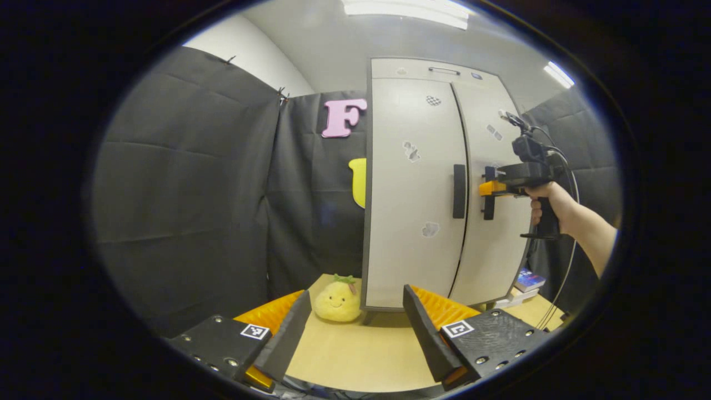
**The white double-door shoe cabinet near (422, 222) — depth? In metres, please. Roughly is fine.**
0.43 m

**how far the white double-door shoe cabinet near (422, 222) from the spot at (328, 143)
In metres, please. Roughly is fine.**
0.82 m

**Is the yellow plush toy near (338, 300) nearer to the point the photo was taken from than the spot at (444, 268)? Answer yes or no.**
No

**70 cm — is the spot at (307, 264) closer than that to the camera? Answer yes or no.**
No

